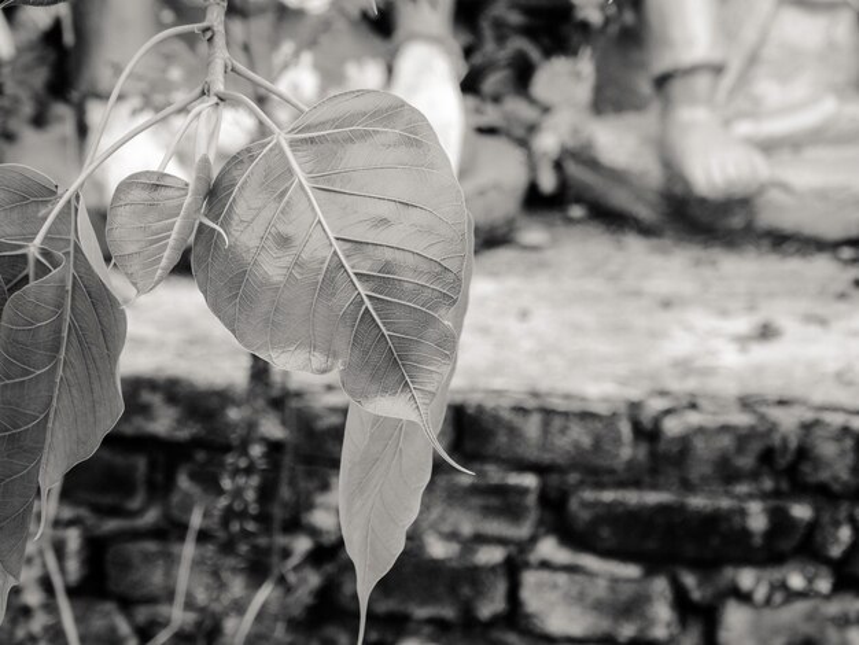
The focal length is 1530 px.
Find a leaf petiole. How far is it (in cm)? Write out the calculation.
Location: (107, 155)
Edge pixels: (33, 240), (201, 87)
Apparent size = sqrt((201 - 33)**2 + (240 - 87)**2) = 227 px
Physical size ~ 7.6 cm
Depth = focal length * physical size / apparent size = 1530 * 7.6 / 227 = 51.2 cm
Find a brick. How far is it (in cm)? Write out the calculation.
Location: (685, 526)
Edge pixels: (567, 520), (806, 531)
Apparent size = sqrt((806 - 567)**2 + (531 - 520)**2) = 239 px
Physical size ~ 22.2 cm
Depth = focal length * physical size / apparent size = 1530 * 22.2 / 239 = 142.1 cm
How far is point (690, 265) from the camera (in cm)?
204.7
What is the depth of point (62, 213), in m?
0.534
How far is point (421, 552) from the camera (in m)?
1.453
